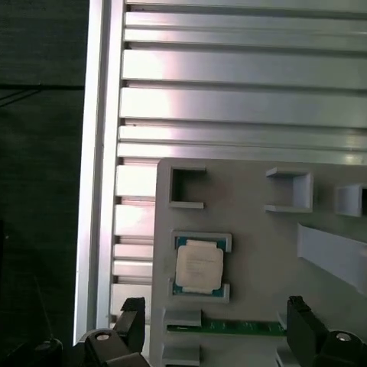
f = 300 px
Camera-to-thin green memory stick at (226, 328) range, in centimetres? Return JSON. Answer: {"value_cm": 27.5}
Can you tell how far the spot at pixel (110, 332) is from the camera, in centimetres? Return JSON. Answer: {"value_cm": 10.7}
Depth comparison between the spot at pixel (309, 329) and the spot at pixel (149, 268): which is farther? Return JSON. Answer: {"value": "spot at pixel (149, 268)"}
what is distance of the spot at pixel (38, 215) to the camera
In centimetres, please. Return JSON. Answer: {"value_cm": 118.6}
